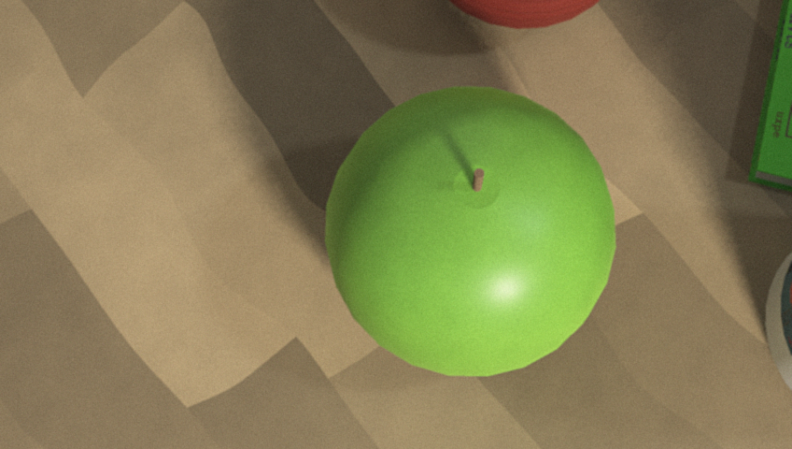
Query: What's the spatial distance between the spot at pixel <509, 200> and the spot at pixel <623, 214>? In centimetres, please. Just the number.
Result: 8.9
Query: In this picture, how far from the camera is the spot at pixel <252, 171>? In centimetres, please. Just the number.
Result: 36.3
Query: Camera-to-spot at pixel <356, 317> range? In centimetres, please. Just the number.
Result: 30.8
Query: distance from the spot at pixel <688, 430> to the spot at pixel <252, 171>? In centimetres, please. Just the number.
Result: 15.9
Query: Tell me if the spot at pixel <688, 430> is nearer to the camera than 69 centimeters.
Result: yes
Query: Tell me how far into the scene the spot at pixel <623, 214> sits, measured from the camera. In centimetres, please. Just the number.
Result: 35.7
